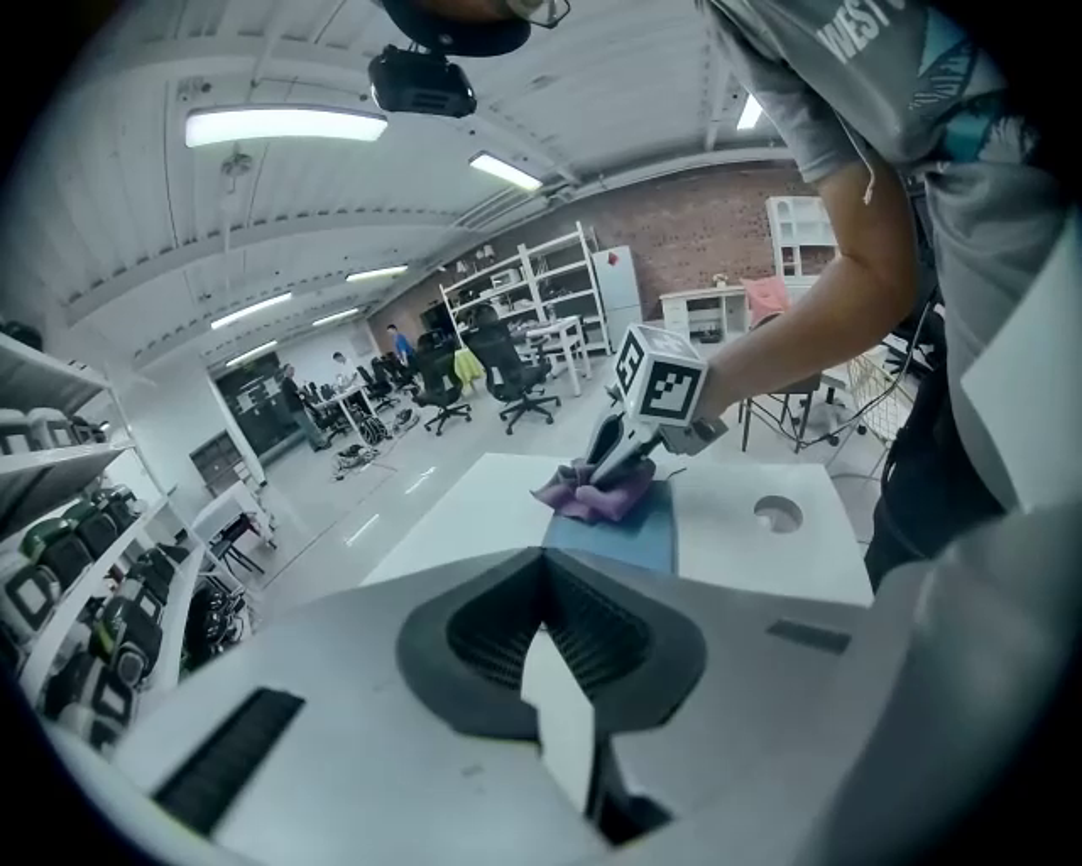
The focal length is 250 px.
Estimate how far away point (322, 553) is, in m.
1.532
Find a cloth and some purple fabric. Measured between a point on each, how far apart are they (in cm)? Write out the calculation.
Cloth: at (467, 367), depth ≈ 391.1 cm
Purple fabric: at (568, 491), depth ≈ 32.0 cm
Offset across the image ≈ 157.6 cm
Depth offset = 391.1 - 32.0 = 359.1 cm
Distance = √(offset across the image² + depth offset²) = √(157.6² + 359.1²) = 392.2 cm
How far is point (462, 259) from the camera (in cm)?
429.8
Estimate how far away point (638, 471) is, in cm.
29.8
